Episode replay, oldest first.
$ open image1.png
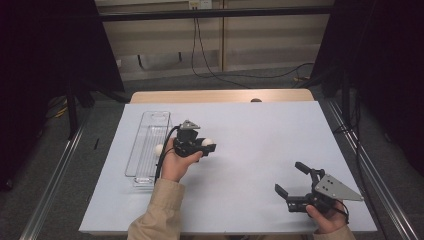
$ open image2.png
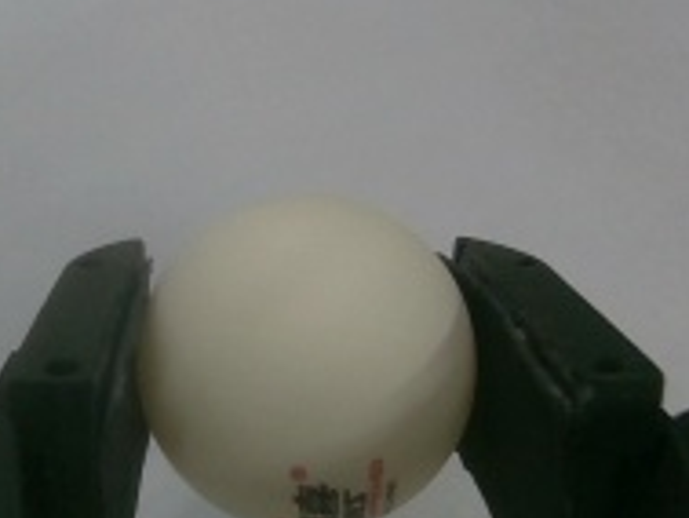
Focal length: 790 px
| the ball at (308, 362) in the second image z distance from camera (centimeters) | 6.7 |
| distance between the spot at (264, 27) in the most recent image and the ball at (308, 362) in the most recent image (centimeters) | 19.7 |
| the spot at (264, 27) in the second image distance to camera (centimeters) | 24.5 |
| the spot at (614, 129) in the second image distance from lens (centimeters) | 27.1 |
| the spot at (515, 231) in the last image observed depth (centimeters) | 23.2 |
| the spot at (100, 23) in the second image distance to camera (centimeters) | 22.3 |
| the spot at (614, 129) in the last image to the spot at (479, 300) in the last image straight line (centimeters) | 20.2 |
